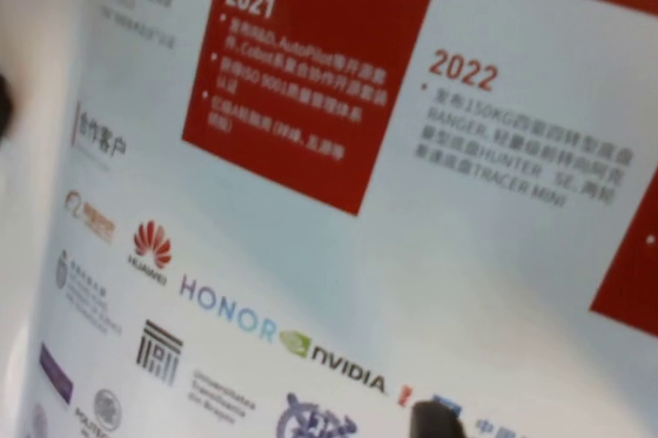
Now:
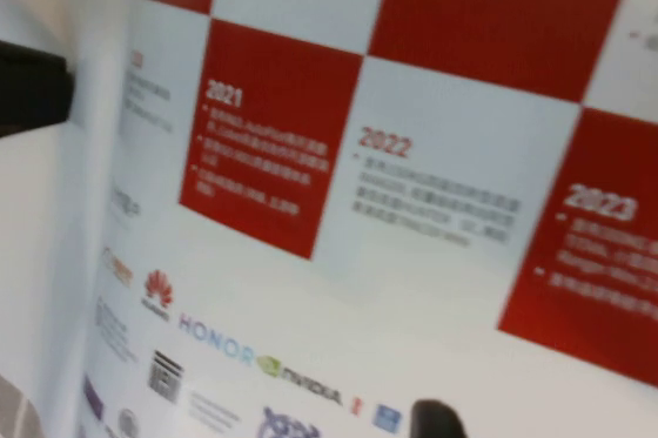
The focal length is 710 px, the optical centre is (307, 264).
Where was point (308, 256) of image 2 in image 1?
[354, 211]
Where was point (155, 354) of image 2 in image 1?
[146, 324]
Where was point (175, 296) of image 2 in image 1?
[174, 254]
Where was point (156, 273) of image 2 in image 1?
[150, 225]
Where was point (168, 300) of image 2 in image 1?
[166, 259]
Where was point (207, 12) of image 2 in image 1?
out of view
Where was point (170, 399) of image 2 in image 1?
[165, 380]
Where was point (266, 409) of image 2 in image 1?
[289, 395]
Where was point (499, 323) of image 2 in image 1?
[596, 303]
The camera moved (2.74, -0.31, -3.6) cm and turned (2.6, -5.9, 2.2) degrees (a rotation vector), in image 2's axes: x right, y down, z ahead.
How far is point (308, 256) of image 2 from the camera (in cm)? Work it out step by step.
In image 1: (354, 211)
Lens distortion: small
Corrected for the turn = (354, 211) rotated by (-2.6, 5.9, -2.2) degrees = (427, 240)
Disparity in x = 427 - 308 = 119 px
Pixels from centre = 427 - 307 = 120 px
Depth = (focal length · move right - pixels from centre · move ahead) / disparity = (710 · 2.74 - 120 · (-3.6)) / 119 = (1945.4 - (-432)) / 119 = 2377.4 / 119 = 20.0 cm
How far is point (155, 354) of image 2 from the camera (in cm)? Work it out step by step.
In image 1: (146, 324)
Lens distortion: small
Corrected for the turn = (146, 324) rotated by (-2.6, 5.9, -2.2) degrees = (224, 360)
Disparity in x = 224 - 155 = 69 px
Pixels from centre = 224 - 307 = -83 px
Depth = (focal length · move right - pixels from centre · move ahead) / disparity = (710 · 2.74 - (-83) · (-3.6)) / 69 = (1945.4 - 298.8) / 69 = 1646.6 / 69 = 23.9 cm
